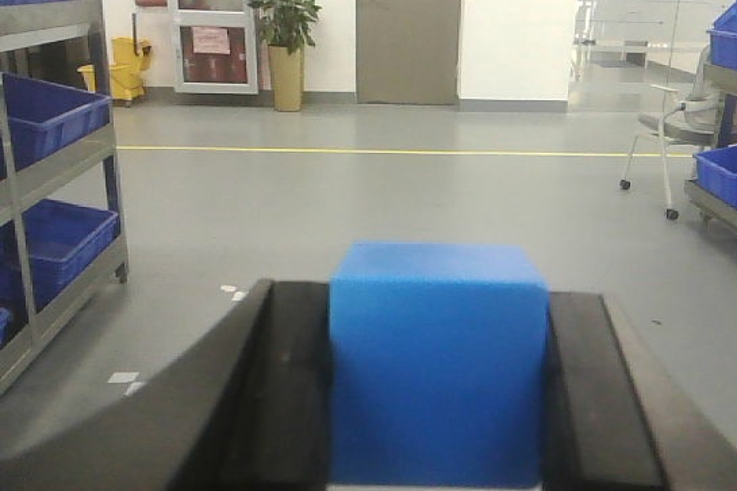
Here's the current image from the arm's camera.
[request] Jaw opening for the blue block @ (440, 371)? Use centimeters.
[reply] approximately 3.1 centimeters
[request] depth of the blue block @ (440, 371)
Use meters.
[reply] approximately 0.100 meters
